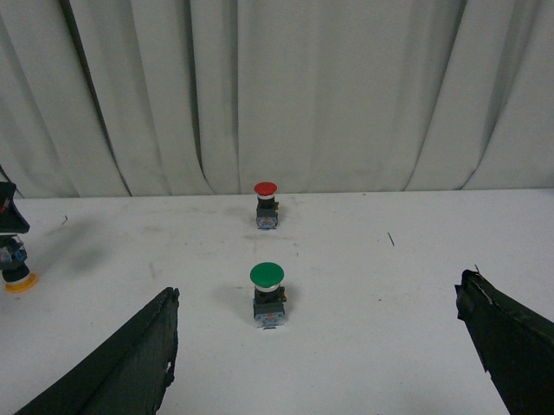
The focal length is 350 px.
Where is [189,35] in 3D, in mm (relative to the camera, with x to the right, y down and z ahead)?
(-138, -274, 533)

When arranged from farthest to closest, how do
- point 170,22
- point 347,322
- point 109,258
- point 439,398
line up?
1. point 109,258
2. point 170,22
3. point 347,322
4. point 439,398

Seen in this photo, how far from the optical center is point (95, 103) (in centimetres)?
60.3

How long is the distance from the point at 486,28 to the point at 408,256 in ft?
1.197

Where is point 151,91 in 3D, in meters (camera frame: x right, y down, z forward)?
(-0.207, -0.199, 0.564)

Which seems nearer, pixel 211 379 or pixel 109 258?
pixel 211 379

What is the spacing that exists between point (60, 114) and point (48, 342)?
393 mm

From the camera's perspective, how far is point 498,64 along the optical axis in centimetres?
54.9

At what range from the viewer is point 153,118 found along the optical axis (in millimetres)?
595

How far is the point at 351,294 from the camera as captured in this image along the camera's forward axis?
46.4 centimetres

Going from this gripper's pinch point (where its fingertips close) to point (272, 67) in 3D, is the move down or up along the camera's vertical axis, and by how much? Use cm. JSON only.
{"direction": "up", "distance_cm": 25.6}

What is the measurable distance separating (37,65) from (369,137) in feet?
1.858

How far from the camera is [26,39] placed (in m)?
0.525

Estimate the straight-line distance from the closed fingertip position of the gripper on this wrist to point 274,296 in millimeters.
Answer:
304

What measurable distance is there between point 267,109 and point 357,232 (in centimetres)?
26.1

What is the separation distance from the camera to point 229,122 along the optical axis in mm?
609

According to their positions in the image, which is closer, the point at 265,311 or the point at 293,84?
the point at 265,311

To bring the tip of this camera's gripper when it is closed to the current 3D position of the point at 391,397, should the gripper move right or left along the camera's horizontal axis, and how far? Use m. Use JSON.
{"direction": "right", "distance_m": 0.106}

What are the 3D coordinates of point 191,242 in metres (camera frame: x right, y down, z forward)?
(-0.143, 0.051, 0.576)

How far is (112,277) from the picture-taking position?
508mm

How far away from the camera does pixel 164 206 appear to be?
2.232ft

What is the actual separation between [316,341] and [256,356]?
0.235 feet

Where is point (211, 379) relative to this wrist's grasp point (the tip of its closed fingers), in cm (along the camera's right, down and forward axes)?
(-7.8, 15.6, 26.2)

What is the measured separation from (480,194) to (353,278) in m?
0.386

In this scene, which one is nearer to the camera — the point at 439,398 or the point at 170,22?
the point at 439,398

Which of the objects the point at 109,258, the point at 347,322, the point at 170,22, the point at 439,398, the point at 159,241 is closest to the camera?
the point at 439,398

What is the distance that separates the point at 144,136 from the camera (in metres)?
0.626
